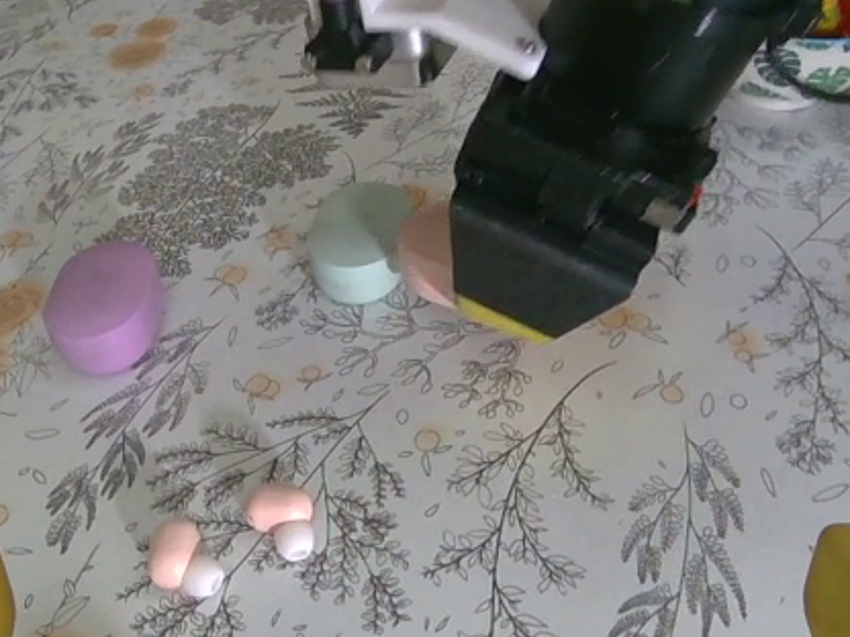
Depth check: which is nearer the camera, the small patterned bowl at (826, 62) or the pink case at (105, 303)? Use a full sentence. Of the two, the small patterned bowl at (826, 62) and the pink case at (105, 303), the one nearest the camera is the pink case.
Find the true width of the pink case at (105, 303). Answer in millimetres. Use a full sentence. From the image, the width of the pink case at (105, 303) is estimated at 46 mm.
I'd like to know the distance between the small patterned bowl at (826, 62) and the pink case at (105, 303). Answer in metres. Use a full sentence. From the small patterned bowl at (826, 62) to the pink case at (105, 303) it is 0.341 m.
